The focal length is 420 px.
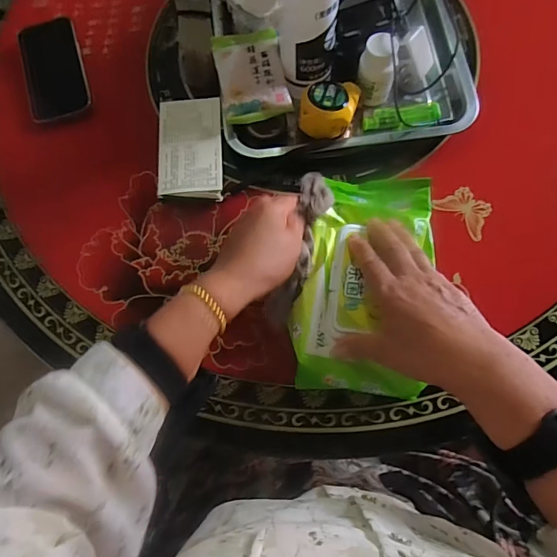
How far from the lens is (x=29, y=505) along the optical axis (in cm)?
23.5

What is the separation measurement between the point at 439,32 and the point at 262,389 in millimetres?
486

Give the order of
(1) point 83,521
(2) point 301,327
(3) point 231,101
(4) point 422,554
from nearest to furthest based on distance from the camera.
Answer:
(4) point 422,554, (1) point 83,521, (2) point 301,327, (3) point 231,101

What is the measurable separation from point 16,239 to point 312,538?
43.3 centimetres

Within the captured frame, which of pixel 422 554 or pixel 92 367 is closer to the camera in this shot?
pixel 422 554

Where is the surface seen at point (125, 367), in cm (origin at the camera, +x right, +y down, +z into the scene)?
(-10.1, 5.9, 27.4)

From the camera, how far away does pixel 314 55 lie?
0.44 m

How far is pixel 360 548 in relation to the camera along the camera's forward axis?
0.761 feet

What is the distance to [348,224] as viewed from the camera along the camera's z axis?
420 mm

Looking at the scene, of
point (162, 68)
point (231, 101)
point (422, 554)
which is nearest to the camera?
point (422, 554)

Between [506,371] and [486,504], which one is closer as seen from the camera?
[506,371]

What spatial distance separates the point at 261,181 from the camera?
479mm

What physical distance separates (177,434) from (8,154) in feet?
1.25

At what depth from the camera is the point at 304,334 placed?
379 millimetres

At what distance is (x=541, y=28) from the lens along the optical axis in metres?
0.52

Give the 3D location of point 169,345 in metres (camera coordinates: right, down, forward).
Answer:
(-0.078, 0.048, 0.298)

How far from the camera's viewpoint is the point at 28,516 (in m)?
0.23

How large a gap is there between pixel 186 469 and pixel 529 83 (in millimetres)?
620

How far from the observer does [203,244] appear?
0.46 m

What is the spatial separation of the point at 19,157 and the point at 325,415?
0.47 meters

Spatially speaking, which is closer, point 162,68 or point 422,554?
point 422,554

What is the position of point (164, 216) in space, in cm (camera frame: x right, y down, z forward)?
(-12.8, -7.0, 46.8)

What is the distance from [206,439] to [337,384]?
0.592 feet
